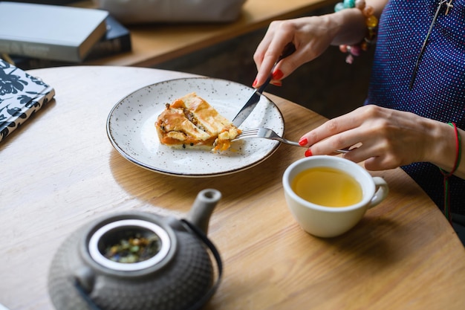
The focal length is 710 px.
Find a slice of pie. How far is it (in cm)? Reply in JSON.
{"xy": [194, 125], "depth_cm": 88.1}
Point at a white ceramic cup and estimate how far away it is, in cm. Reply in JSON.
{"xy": [332, 214], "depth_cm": 69.7}
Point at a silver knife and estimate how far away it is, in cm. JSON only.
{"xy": [259, 91], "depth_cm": 92.0}
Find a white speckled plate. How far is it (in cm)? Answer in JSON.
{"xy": [181, 160], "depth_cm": 83.2}
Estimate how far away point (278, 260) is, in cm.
71.2
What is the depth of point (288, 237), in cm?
73.5
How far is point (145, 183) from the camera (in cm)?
79.8
